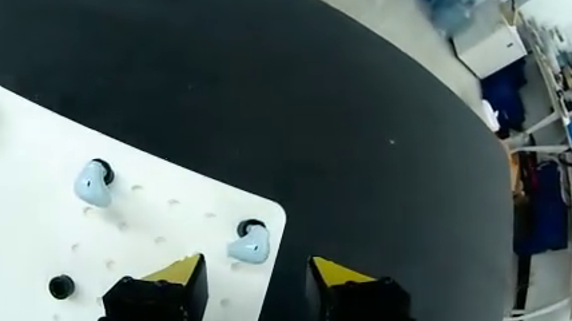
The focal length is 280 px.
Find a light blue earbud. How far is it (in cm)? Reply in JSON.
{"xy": [249, 244], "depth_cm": 11.0}
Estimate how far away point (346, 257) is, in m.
0.17
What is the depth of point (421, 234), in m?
0.20
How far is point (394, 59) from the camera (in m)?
0.25
